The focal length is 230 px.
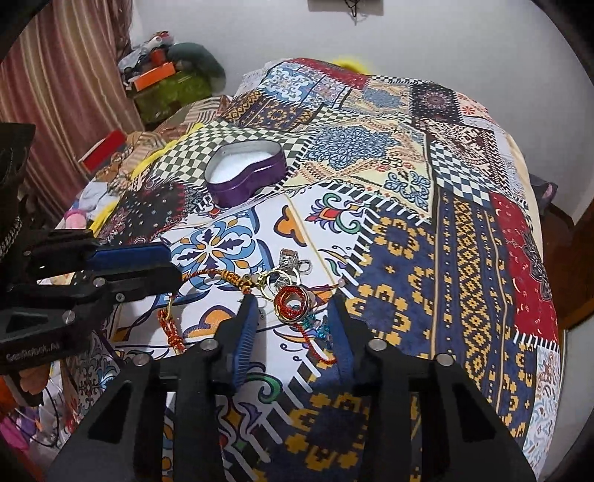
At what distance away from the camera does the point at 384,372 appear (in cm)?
6.1

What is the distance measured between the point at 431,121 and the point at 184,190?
1.817 feet

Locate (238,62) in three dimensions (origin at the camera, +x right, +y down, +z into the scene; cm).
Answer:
(-35.4, -126.7, 119.0)

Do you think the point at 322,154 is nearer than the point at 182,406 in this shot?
No

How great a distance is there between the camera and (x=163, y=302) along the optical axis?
133 mm

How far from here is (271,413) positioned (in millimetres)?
80

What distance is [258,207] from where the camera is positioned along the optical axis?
0.195m

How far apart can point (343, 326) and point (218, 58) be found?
6.057 feet

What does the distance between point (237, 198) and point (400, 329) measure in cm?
20.5

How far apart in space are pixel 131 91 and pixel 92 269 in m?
1.785

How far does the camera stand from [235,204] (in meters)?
0.250

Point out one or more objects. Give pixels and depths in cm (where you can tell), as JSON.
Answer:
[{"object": "quilt", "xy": [401, 237], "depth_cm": 16.5}, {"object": "bed", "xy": [464, 230], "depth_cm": 17.9}, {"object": "red ring", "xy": [291, 302]}, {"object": "heart tin", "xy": [247, 174], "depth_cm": 23.9}]

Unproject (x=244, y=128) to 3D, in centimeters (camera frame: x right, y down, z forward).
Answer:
(-9.1, -23.6, 41.4)

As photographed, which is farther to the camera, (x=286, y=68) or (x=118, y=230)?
(x=286, y=68)

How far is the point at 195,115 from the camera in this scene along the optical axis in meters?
0.884

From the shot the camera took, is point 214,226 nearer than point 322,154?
Yes

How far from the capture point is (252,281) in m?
0.144

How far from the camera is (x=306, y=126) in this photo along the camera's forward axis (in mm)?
401
